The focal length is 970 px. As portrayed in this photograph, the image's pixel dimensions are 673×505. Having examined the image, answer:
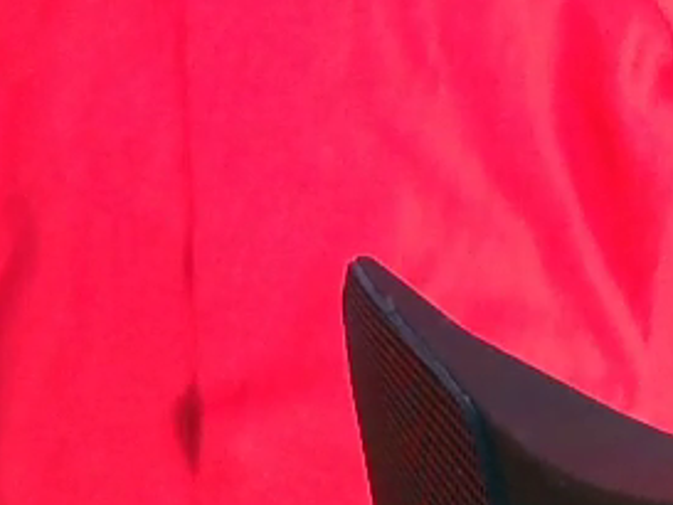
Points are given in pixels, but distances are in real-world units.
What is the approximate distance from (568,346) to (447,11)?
11.8 centimetres

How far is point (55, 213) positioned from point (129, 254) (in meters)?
0.025

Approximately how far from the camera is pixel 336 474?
0.309m

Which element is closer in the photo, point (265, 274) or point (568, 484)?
point (568, 484)

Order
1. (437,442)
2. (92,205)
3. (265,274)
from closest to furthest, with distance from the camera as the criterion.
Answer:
(437,442) → (92,205) → (265,274)

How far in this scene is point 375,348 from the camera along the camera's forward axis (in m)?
0.127

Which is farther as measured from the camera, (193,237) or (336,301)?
(336,301)

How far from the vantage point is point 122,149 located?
26.8cm

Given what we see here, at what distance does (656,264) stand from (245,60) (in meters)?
0.164

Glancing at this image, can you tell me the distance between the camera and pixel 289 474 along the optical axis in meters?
0.302

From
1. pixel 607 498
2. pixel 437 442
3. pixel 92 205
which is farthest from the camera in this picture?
pixel 92 205

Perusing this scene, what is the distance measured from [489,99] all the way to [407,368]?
220mm

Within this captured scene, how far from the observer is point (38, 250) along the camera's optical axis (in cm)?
26.2

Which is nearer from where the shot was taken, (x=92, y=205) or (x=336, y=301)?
(x=92, y=205)

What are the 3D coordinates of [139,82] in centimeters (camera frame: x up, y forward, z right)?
(4.8, 26.8, -5.6)

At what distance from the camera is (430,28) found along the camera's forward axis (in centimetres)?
30.6

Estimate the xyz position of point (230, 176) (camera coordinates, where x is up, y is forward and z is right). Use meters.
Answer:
(0.023, 0.282, -0.031)

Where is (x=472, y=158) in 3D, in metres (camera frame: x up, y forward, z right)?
(0.030, 0.317, 0.042)

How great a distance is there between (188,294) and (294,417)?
51 millimetres

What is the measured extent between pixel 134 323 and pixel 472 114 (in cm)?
12.6

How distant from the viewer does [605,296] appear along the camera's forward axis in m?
0.342

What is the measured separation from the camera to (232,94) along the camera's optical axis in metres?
0.280

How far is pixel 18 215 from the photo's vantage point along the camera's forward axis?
0.847ft
